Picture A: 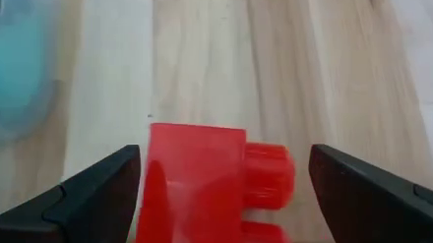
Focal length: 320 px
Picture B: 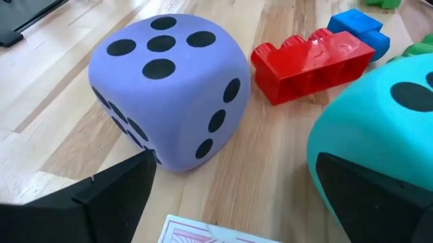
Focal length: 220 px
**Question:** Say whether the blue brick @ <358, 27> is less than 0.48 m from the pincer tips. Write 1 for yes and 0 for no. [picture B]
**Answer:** 1

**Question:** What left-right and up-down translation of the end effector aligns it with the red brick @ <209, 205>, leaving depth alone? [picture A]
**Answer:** The move is 0.007 m left and 0.018 m down.

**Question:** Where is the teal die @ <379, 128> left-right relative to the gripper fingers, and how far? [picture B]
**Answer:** That's 0.055 m right.

